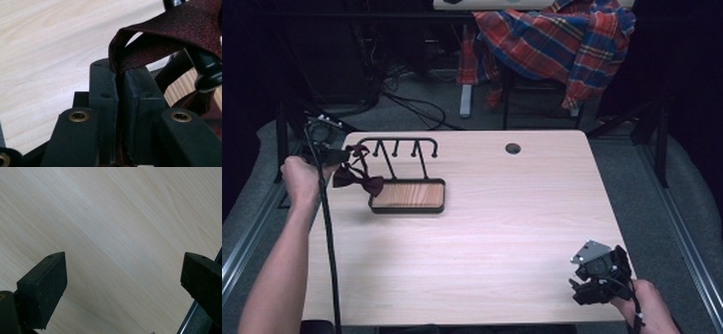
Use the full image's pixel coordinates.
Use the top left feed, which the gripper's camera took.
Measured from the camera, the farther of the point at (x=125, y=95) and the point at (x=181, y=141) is the point at (x=125, y=95).
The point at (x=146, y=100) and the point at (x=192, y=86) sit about 19.0 cm from each other.
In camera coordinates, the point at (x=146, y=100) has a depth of 8.5 cm.
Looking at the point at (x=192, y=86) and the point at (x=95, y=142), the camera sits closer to the point at (x=95, y=142).
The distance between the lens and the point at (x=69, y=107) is 27.3 cm.
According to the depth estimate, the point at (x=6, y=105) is 27.7 cm from the camera.
